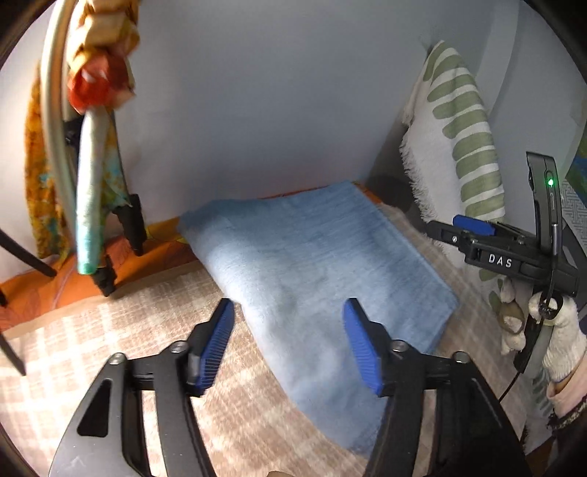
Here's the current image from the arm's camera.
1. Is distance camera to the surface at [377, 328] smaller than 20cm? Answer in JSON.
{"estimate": true}
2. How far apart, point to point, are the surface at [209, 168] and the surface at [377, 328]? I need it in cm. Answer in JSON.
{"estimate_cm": 23.9}
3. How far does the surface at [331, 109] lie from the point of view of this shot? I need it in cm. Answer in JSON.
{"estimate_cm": 28.2}
